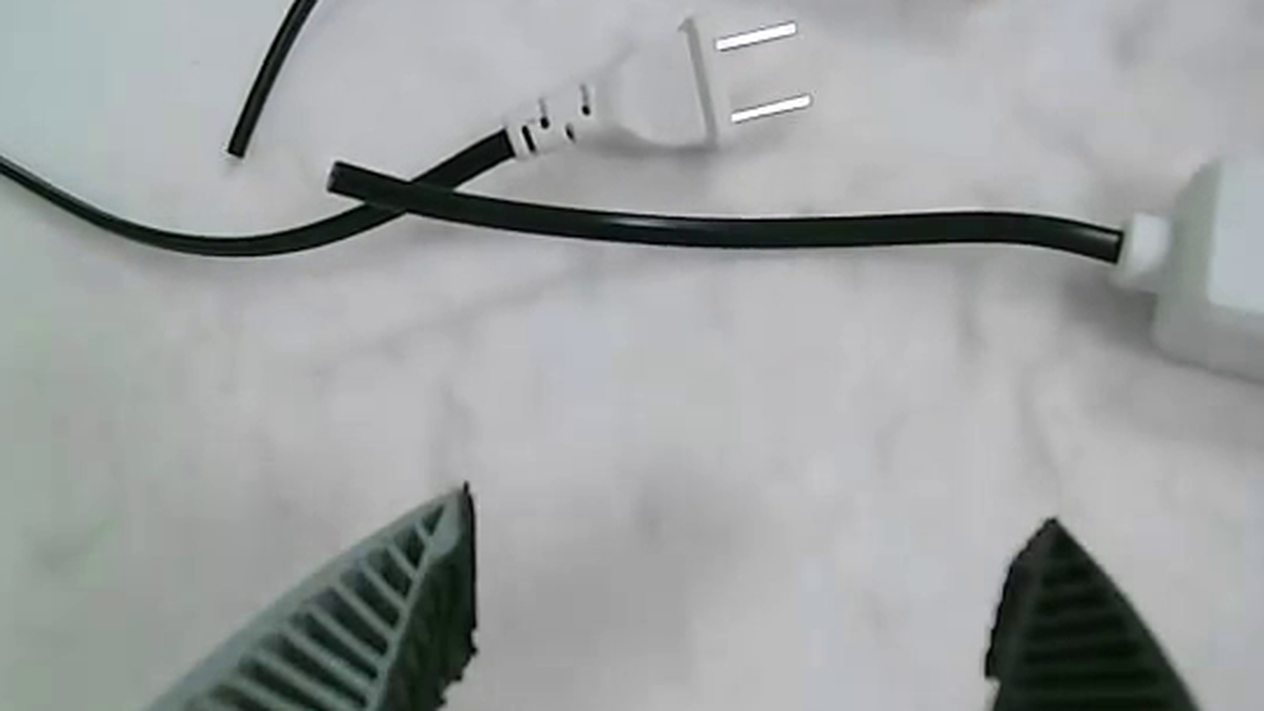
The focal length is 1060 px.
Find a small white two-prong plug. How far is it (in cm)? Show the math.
Pixel: (663, 96)
Opposite edges: (654, 40), (660, 147)
Span in pixels = √((660 - 654)² + (147 - 40)²) = 107 px
Actual span ≈ 1.7 cm
Depth = focal length × actual span / span in pixels = 1060 × 1.7 / 107 = 16.8 cm
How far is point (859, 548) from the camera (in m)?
0.15
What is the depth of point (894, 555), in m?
0.15
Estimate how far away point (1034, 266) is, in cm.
16.0
